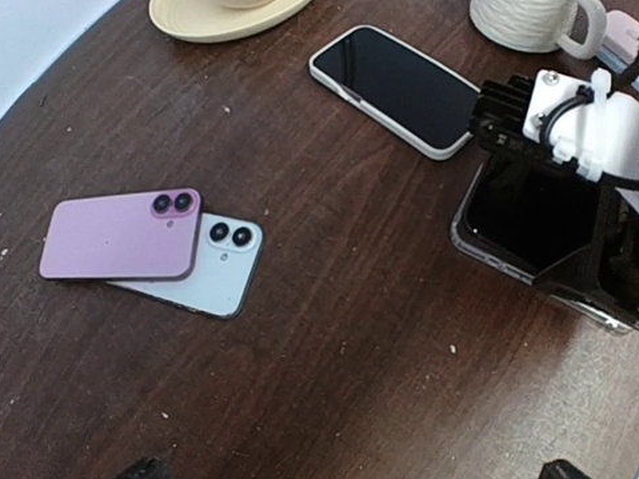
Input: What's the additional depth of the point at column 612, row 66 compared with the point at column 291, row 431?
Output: 0.074 meters
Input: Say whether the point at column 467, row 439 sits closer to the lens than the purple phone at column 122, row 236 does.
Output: yes
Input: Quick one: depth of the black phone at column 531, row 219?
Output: 0.260 meters
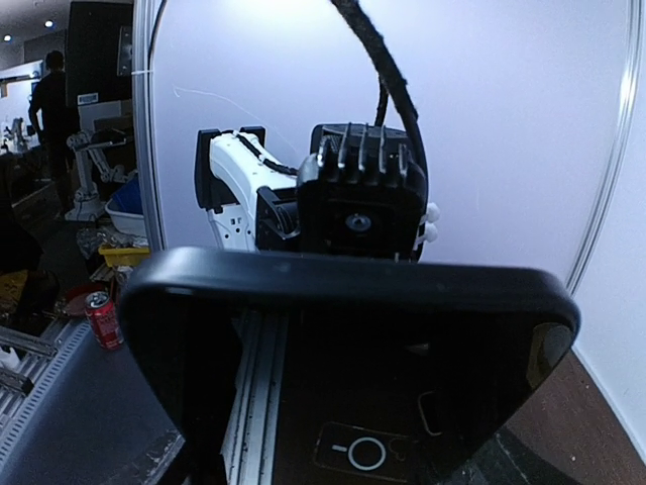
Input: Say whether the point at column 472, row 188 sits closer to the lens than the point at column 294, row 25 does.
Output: no
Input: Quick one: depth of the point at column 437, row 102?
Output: 0.565 meters
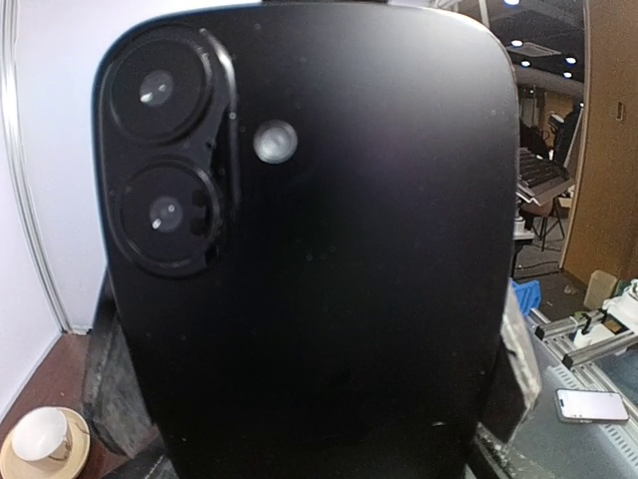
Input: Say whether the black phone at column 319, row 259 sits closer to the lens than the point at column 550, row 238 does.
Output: yes
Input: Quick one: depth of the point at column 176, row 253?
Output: 0.046 meters
